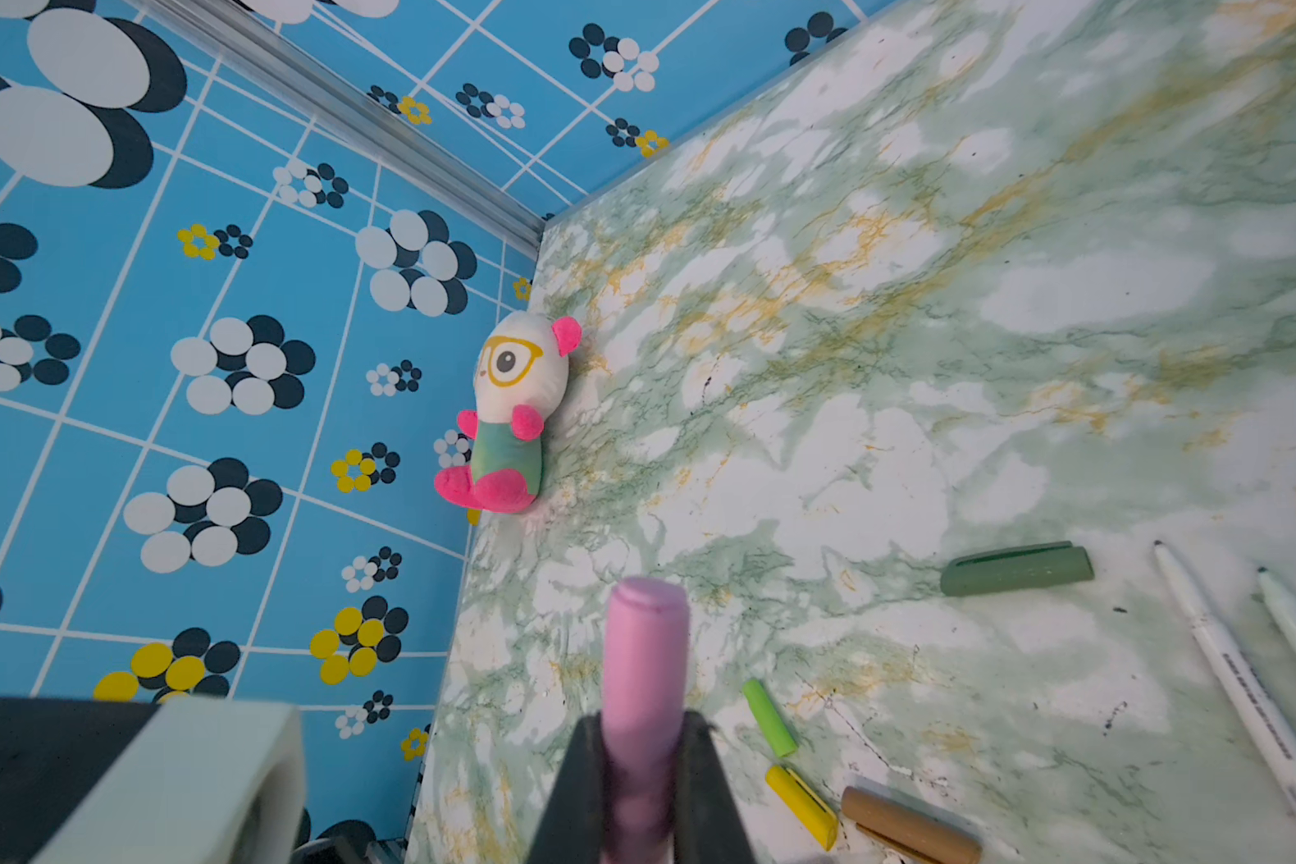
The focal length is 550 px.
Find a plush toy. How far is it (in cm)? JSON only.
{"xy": [522, 368], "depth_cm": 52.0}
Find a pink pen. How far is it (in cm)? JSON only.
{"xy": [647, 607], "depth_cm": 8.2}
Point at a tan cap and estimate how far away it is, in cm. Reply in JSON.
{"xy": [905, 829], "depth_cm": 24.4}
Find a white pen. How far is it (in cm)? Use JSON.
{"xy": [1276, 741], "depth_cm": 17.8}
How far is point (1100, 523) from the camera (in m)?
0.233
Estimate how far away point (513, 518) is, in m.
0.575
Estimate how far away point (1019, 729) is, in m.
0.233
